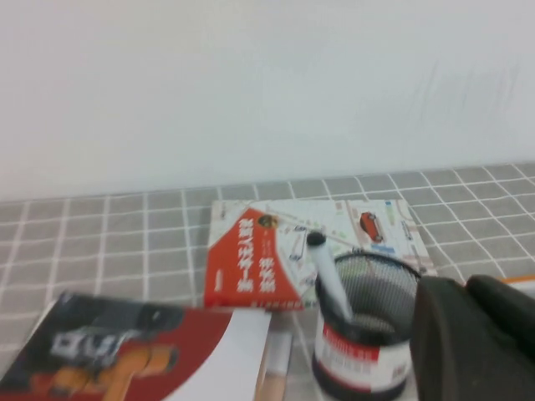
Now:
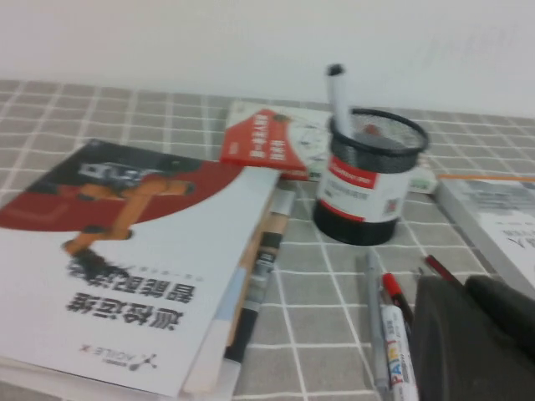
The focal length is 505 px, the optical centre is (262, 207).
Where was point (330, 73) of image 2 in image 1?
[312, 242]
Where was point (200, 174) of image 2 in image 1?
[183, 331]
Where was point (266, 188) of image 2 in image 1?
[258, 347]
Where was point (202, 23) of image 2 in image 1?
[171, 122]
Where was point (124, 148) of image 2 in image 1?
[99, 301]
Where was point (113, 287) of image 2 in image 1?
out of view
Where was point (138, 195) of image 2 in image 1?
[116, 378]
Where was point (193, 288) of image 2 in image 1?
out of view
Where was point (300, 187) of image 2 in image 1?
[296, 322]
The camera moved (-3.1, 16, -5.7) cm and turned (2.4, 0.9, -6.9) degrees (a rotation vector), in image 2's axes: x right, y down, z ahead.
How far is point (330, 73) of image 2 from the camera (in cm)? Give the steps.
Same point in image 1: (312, 242)
Lens distortion: small
Corrected for the turn = (312, 242) rotated by (-2.4, -0.9, 6.9) degrees = (298, 269)
Shift in y = 269 - 73 = 196 px
Pixels from centre = 269 - 207 = 62 px
Depth = (focal length * move down - pixels from centre * move ahead) / shift = (505 * 16 - 62 * (-5.7)) / 196 = (8080 - (-353.4)) / 196 = 8433.4 / 196 = 43.0 cm
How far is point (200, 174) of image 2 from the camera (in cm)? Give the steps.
Same point in image 1: (183, 331)
Lens distortion: small
Corrected for the turn = (183, 331) rotated by (-2.4, -0.9, 6.9) degrees = (158, 343)
Shift in y = 343 - 174 = 169 px
Pixels from centre = 343 - 207 = 136 px
Depth = (focal length * move down - pixels from centre * move ahead) / shift = (505 * 16 - 136 * (-5.7)) / 169 = (8080 - (-775.2)) / 169 = 8855.2 / 169 = 52.4 cm
